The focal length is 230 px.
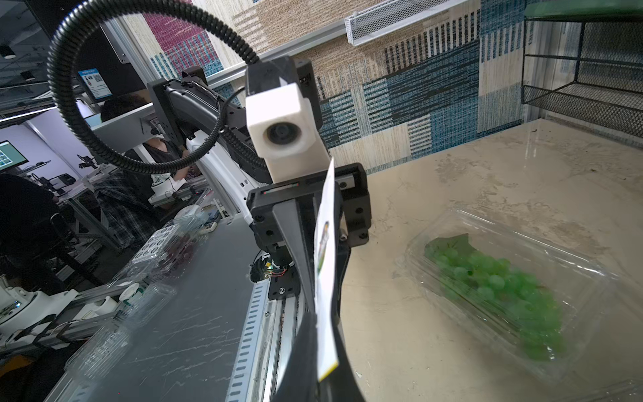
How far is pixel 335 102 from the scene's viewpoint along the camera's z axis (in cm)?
68.4

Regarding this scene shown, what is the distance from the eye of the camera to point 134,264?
0.61 meters

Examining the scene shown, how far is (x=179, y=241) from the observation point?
2.321 ft

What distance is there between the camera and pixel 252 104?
0.12m

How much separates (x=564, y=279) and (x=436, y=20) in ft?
1.96

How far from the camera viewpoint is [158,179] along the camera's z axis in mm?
1258

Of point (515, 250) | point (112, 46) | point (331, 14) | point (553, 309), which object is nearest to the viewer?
point (553, 309)

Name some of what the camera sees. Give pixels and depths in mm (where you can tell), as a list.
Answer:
- sheet [327, 278]
- green-grape fruit box [504, 288]: 303 mm

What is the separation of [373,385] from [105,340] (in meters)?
0.61

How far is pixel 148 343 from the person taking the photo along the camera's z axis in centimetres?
50.7

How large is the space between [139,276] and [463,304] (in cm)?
77.6

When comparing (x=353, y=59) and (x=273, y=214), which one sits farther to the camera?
(x=353, y=59)

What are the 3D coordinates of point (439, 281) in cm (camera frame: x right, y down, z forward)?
(20.0, 12.6, 37.0)

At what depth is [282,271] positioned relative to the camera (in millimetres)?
525

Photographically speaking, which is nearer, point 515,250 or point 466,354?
point 466,354

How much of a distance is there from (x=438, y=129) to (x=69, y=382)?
113.0 centimetres

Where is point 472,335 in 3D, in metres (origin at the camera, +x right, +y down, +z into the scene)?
(0.216, 0.177, 0.314)

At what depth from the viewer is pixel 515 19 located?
0.58 m
